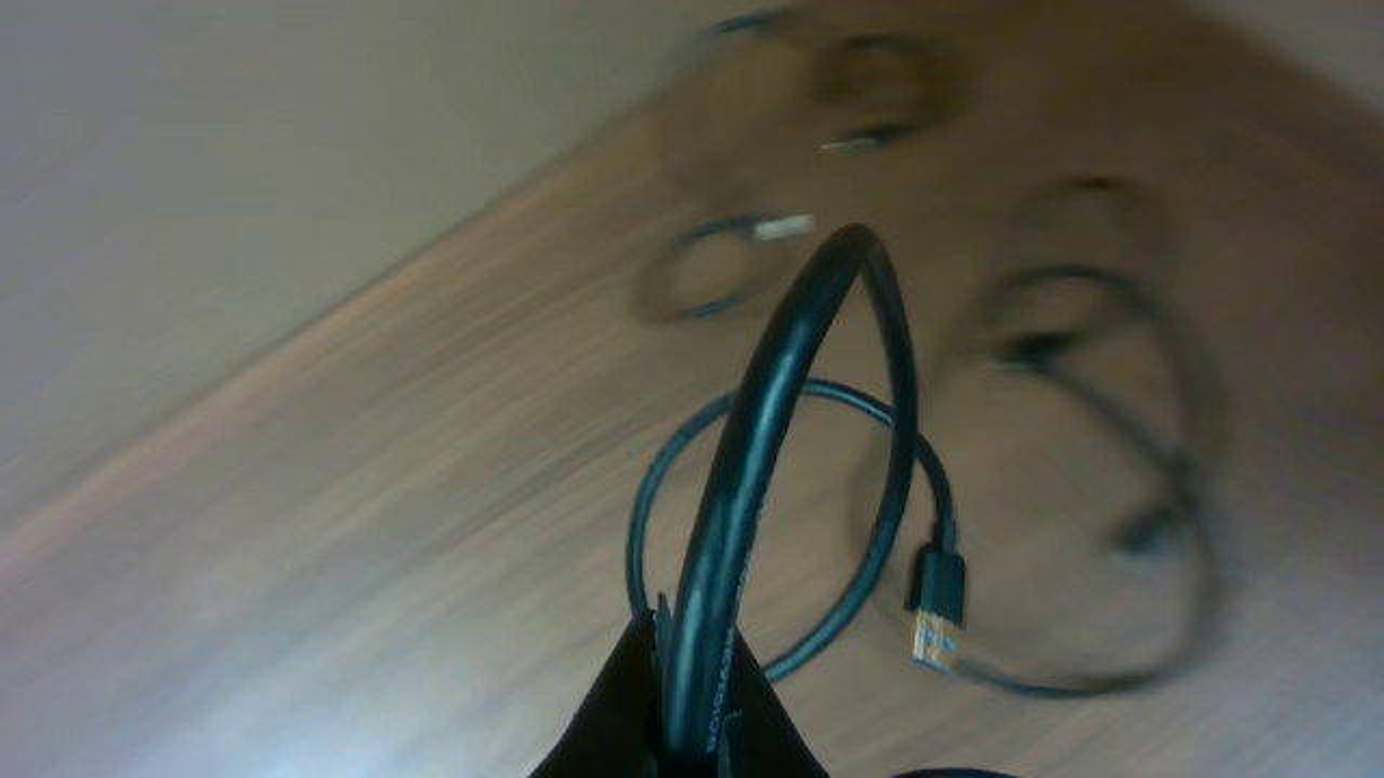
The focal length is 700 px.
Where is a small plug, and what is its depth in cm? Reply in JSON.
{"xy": [939, 565], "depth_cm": 38.6}
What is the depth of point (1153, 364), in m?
0.407
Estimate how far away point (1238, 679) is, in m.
0.342
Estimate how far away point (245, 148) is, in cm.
43.1
